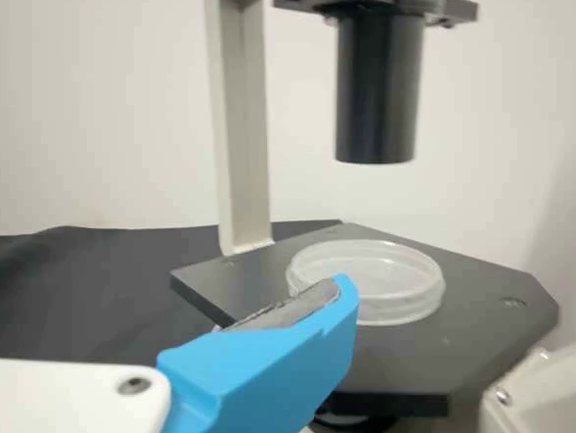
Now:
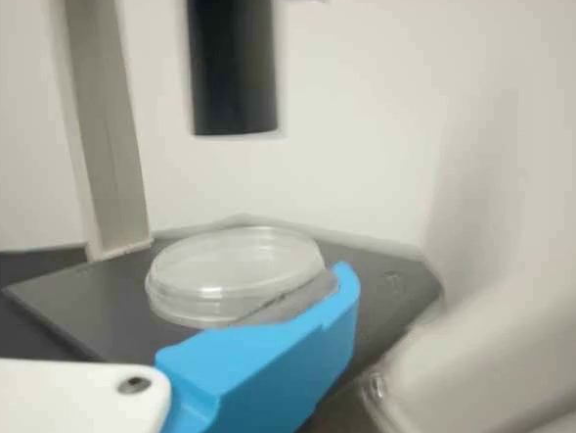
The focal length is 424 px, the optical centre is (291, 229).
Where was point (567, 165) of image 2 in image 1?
out of view
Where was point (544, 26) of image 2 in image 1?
out of view
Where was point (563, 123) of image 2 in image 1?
out of view
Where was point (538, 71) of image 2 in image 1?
out of view
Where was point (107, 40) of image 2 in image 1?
[249, 100]
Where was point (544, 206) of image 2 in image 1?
out of view
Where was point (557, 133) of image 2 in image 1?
out of view
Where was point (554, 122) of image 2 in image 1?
out of view
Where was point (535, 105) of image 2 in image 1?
out of view
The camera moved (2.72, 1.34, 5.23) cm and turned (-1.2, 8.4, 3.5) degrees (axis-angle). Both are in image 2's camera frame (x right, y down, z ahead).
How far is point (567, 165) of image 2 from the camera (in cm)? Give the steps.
Same point in image 1: out of view, so can't triangulate
Depth ≈ 37.7 cm
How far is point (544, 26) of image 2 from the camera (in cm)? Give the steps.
Same point in image 1: out of view, so can't triangulate
Depth ≈ 36.1 cm
